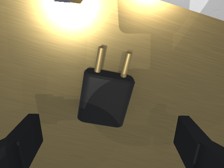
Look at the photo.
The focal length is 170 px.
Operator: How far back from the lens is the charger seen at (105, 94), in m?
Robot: 0.121 m
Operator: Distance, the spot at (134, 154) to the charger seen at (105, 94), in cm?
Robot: 8.0 cm
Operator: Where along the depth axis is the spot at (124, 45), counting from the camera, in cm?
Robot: 12.3 cm
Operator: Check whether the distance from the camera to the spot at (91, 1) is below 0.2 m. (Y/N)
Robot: Y
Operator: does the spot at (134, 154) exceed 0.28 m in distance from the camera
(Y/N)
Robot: N
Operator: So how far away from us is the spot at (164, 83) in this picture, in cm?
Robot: 13.6 cm
